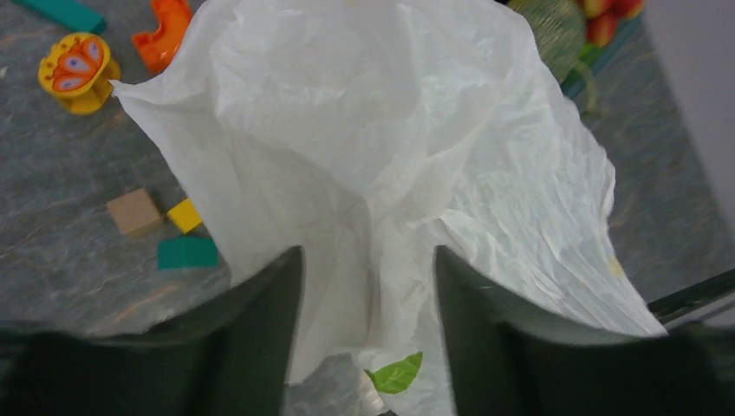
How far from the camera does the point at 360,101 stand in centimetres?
13.9

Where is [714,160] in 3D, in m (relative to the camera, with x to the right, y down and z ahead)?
(0.587, -0.085, 0.641)

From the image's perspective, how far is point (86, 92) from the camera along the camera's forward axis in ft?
1.039

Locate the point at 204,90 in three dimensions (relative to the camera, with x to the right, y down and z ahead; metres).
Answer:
(-0.062, -0.044, 0.138)

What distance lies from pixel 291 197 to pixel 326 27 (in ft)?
0.214

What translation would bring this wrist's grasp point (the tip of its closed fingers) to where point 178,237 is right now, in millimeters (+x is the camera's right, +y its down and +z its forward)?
(-170, 7, 180)

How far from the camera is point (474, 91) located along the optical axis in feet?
0.491

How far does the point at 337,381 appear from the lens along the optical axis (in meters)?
0.357

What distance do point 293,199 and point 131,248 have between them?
26.3cm

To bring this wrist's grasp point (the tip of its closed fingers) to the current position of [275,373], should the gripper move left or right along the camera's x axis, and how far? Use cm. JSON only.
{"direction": "left", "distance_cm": 2.6}

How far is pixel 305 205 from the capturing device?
142mm

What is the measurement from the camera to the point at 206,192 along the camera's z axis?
0.143 meters

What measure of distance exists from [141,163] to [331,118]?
0.948 ft

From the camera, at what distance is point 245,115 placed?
0.134 metres

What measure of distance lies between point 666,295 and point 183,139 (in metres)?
0.642

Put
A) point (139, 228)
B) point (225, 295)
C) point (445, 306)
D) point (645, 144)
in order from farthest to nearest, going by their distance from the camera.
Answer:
point (645, 144)
point (139, 228)
point (445, 306)
point (225, 295)

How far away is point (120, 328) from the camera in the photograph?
0.311 metres

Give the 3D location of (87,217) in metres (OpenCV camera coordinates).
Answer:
(-0.248, 0.006, 0.322)

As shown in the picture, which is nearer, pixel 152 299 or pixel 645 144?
pixel 152 299

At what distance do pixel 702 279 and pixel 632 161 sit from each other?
0.207 metres

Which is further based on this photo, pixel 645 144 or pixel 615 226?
pixel 645 144

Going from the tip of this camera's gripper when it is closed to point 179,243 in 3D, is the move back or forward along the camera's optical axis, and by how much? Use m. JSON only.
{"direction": "forward", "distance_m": 0.178}

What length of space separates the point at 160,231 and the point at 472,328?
1.070ft

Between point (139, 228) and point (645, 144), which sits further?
point (645, 144)

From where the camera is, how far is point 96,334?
11.99 inches

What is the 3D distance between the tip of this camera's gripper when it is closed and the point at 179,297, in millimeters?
255

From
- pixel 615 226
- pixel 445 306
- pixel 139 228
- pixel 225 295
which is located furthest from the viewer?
pixel 615 226
